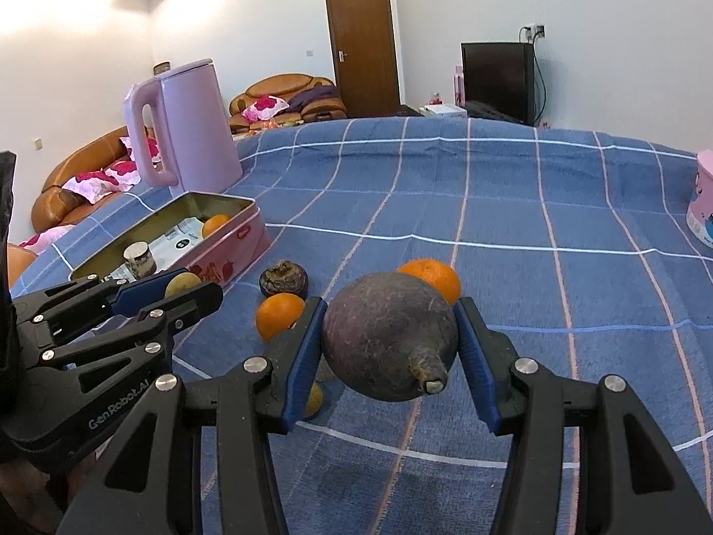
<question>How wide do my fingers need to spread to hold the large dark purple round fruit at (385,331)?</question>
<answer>Around 44 mm.</answer>
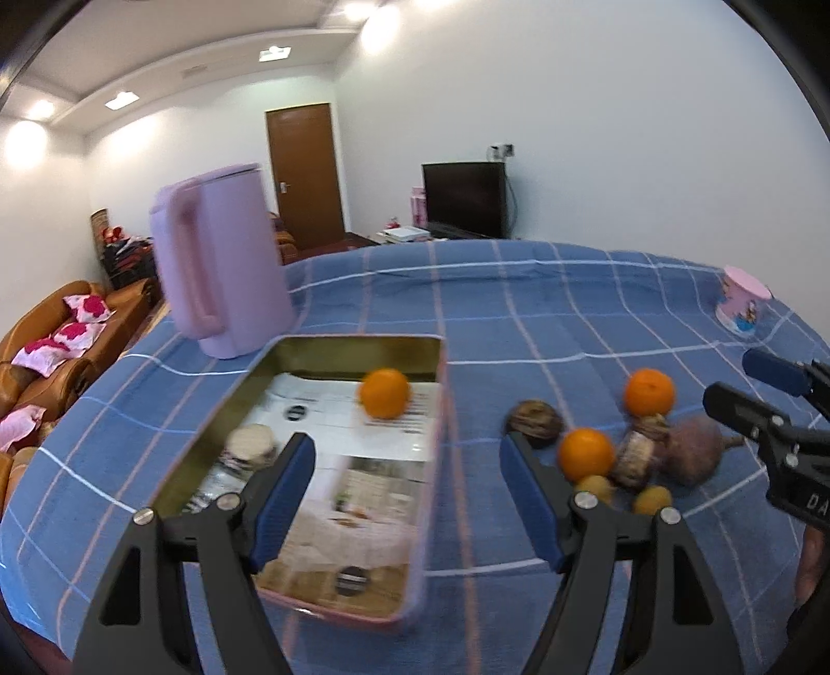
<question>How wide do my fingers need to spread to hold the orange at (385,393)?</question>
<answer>Around 39 mm.</answer>
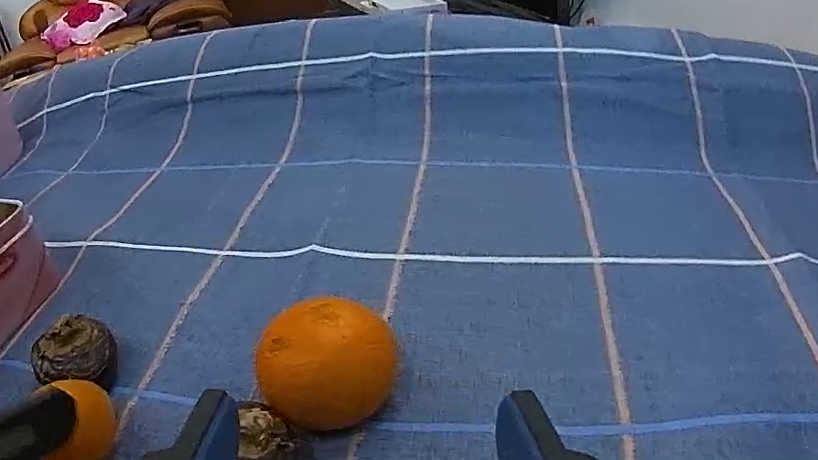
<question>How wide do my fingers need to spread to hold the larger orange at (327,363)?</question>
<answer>Around 46 mm.</answer>
